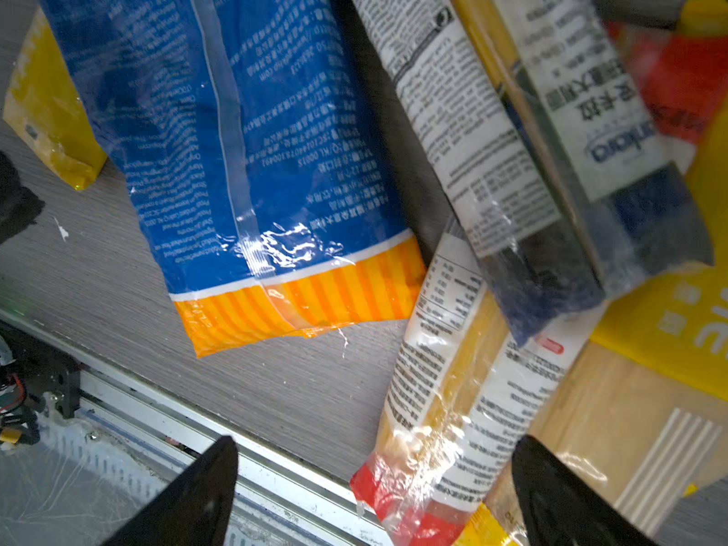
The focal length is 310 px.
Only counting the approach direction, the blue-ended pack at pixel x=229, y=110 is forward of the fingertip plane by 5 in.
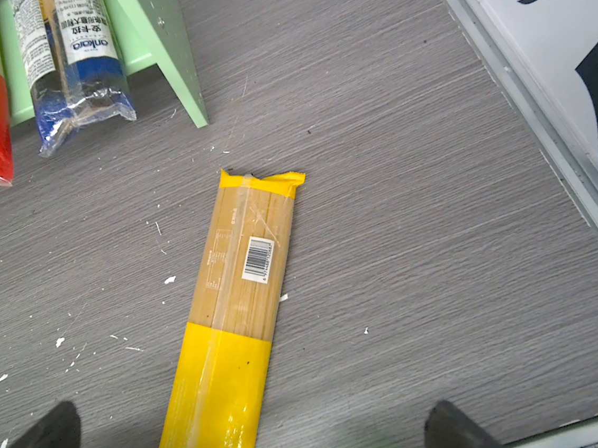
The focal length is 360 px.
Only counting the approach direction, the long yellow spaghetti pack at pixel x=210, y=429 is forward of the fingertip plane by 5 in.
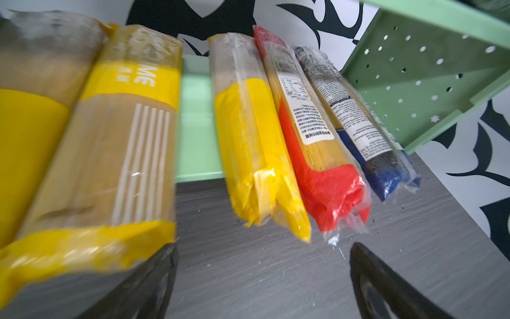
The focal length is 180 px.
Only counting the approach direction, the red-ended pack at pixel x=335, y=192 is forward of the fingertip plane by 2 in.
